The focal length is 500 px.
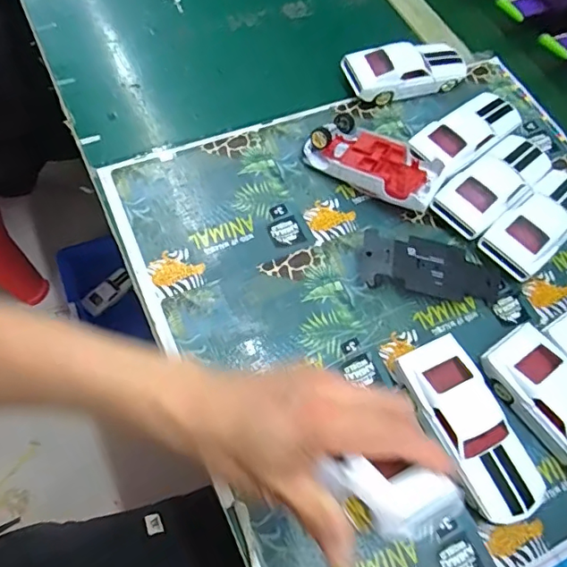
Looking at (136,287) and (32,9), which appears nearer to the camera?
(136,287)

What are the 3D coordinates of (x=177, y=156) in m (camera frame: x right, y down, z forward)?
(-0.100, -0.120, 0.476)

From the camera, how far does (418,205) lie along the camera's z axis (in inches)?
17.22

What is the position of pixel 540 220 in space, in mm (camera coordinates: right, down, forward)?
(221, -54, 434)

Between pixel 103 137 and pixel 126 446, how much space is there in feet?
2.67

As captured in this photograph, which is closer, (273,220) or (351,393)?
(351,393)

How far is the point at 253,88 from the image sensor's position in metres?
0.52

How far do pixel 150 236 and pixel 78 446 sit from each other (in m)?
0.81

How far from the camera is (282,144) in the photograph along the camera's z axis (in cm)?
49.6

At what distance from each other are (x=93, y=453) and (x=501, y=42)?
1057 mm

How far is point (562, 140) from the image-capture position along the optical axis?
1.718 ft

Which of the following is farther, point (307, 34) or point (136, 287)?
point (307, 34)

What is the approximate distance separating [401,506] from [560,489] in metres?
0.18

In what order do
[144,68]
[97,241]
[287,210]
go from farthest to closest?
1. [97,241]
2. [144,68]
3. [287,210]

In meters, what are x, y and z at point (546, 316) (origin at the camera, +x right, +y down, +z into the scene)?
(0.226, 0.028, 0.433)

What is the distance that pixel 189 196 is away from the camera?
45.7cm

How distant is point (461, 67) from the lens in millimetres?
532

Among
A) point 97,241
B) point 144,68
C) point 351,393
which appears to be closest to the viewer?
point 351,393

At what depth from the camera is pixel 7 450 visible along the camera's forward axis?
1.05m

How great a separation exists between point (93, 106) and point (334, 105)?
0.788ft

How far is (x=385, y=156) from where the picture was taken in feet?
1.50

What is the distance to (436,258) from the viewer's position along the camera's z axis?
425mm

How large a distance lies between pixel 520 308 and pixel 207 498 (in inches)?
15.10
